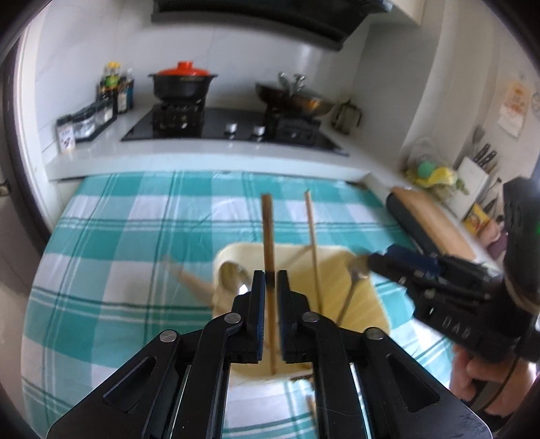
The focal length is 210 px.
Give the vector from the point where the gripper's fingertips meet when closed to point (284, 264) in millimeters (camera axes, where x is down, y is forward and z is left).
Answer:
(9, 91, -18)

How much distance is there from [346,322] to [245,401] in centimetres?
15.5

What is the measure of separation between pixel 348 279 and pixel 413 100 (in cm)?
85.3

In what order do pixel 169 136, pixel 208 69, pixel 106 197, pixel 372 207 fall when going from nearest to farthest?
pixel 106 197, pixel 169 136, pixel 372 207, pixel 208 69

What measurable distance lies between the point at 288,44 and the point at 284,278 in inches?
43.04

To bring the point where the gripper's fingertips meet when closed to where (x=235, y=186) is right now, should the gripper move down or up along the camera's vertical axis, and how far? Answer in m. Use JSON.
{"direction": "up", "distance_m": 0.123}

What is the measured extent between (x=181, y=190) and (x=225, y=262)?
1.012ft

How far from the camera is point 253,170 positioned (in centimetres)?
54.1

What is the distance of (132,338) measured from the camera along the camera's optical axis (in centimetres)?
19.9

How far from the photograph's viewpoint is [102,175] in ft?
1.33

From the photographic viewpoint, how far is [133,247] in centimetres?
30.2

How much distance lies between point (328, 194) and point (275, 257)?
395mm

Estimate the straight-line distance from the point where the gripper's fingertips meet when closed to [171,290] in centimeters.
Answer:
20.6

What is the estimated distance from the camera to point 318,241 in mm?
415

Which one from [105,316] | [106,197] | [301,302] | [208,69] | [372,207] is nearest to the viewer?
[301,302]

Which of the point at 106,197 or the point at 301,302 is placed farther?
the point at 106,197

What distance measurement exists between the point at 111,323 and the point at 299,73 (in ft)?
3.83

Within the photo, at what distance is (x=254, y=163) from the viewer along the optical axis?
529 mm

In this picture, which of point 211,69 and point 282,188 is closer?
point 282,188

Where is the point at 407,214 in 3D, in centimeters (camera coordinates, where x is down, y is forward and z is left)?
(-2.6, 49.5, -39.3)

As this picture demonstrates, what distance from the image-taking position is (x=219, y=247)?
1.148 ft

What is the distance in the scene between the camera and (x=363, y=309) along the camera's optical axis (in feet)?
0.63

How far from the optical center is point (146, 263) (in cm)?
28.9

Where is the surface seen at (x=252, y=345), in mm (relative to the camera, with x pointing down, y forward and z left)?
(44, 65, 6)

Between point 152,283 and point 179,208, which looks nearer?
point 152,283

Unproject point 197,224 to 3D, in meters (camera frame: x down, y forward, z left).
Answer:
(0.002, 0.376, 0.133)

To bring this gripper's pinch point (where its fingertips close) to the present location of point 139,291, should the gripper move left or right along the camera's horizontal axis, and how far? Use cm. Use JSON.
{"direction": "left", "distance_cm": 18.9}
